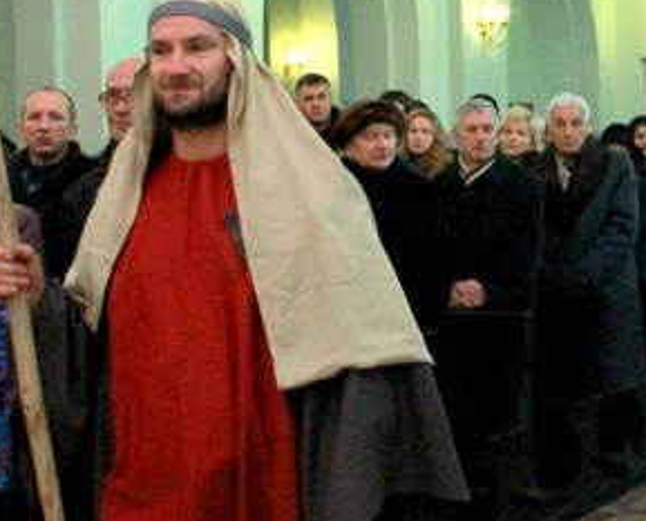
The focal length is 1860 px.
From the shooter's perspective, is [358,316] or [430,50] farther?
[430,50]

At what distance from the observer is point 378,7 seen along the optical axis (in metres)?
16.9

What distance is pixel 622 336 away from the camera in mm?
8564

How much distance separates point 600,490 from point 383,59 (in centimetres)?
901

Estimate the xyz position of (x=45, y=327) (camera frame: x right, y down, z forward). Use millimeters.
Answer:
(-509, 123, 3422)

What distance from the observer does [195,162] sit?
3598mm

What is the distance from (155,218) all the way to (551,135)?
17.7 ft

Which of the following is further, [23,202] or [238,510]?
[23,202]

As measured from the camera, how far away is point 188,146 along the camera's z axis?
3600 mm

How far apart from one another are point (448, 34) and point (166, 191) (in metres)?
14.2

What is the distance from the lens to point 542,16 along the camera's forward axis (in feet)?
71.6

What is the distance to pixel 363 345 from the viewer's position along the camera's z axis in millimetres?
3336

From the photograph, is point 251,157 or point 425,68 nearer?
point 251,157

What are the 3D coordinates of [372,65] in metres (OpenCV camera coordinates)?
(0.45, -1.78, 17.00)

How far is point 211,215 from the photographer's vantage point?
3535mm

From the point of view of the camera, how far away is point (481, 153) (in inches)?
309

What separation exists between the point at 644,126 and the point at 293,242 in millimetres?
7646

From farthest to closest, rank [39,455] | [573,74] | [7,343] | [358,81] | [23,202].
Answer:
[573,74] → [358,81] → [23,202] → [7,343] → [39,455]

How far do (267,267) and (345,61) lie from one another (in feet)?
45.4

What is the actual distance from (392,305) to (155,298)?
0.45m

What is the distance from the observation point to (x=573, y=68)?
21763 mm

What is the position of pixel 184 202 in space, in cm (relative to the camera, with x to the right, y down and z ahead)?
(-27, -11, 357)

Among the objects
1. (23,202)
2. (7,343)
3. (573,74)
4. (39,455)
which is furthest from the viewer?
(573,74)
